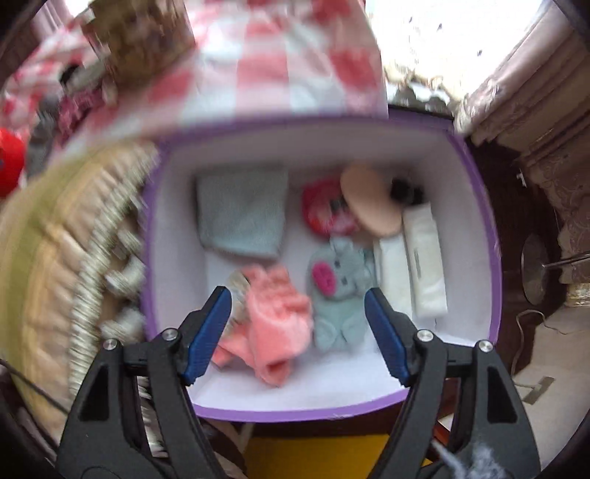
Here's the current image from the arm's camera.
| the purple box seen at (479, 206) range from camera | 6.9 inches |
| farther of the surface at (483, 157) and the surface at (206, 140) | the surface at (483, 157) |
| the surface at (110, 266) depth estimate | 5.1 inches |
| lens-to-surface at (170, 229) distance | 8.0 inches |
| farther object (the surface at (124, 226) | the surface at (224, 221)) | the surface at (224, 221) |
